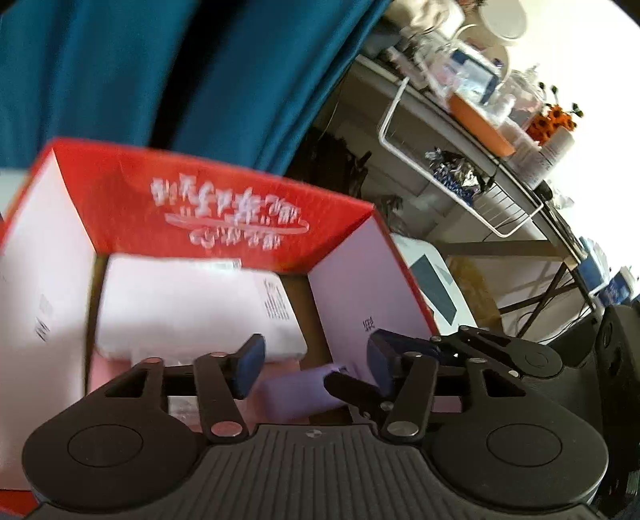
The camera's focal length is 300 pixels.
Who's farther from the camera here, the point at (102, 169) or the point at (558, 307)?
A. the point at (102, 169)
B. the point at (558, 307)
B
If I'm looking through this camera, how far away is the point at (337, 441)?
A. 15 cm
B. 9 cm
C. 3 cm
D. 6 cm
D
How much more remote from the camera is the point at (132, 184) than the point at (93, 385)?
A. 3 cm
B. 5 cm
A
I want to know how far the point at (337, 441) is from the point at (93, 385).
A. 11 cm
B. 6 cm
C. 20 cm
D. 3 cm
C
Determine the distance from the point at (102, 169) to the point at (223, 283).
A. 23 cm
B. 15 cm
B
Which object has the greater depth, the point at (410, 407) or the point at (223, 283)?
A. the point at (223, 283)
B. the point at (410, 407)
A
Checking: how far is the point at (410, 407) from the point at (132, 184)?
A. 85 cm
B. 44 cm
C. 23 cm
C
